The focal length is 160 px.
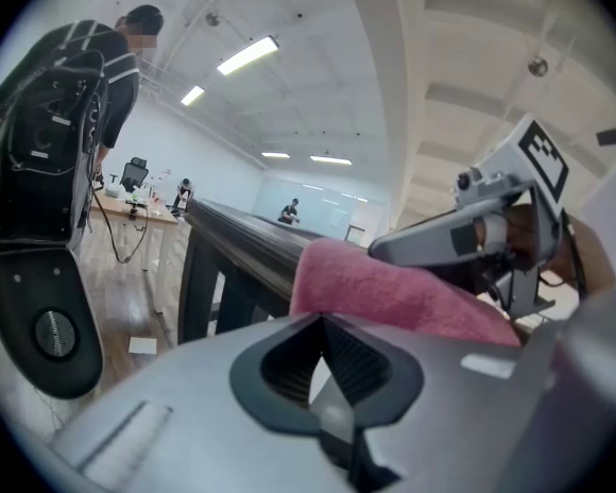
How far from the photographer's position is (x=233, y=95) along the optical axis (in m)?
2.974

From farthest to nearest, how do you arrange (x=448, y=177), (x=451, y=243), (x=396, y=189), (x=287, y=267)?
(x=448, y=177)
(x=396, y=189)
(x=287, y=267)
(x=451, y=243)

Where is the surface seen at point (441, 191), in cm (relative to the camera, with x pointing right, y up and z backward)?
(401.3, 159.6, -379.4)

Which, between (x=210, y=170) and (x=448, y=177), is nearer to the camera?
(x=448, y=177)

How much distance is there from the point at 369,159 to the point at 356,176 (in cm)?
66.0

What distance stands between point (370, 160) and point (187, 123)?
17.921ft

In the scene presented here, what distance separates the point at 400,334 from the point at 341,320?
3.7 cm

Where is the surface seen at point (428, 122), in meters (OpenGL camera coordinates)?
(2.249, 2.298, -2.046)

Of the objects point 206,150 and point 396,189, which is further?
point 206,150

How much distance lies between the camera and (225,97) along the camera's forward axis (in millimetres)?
3090

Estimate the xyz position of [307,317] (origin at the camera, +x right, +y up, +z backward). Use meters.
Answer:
(-0.001, -0.047, -0.102)

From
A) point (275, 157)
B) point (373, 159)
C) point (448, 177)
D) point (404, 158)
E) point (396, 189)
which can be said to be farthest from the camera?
point (275, 157)

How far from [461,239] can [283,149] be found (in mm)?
6326

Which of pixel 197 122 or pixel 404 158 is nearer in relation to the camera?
pixel 404 158

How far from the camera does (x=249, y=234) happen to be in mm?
169

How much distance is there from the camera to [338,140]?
3.895 meters

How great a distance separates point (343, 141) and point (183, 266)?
4.500 metres

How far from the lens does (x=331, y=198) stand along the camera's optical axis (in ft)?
16.018

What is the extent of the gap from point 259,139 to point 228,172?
162.8 cm

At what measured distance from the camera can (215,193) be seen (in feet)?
15.948

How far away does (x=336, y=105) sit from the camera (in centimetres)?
268.0

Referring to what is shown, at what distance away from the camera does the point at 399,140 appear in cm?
118.8

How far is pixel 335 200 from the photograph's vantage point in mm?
4832
